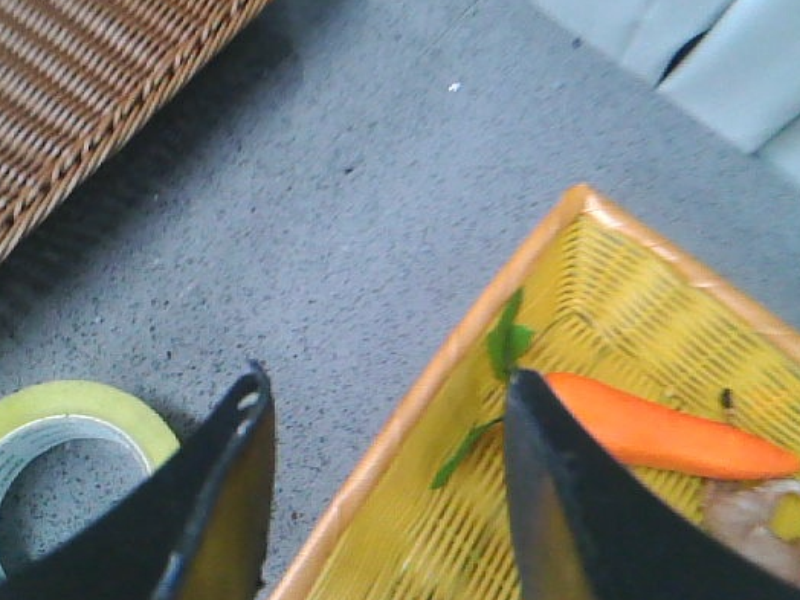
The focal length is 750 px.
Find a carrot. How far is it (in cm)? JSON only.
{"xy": [645, 432], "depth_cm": 36.4}
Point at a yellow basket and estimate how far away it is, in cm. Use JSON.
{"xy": [625, 310], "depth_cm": 40.6}
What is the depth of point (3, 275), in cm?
39.5
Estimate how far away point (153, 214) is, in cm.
42.1
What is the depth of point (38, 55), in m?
0.44
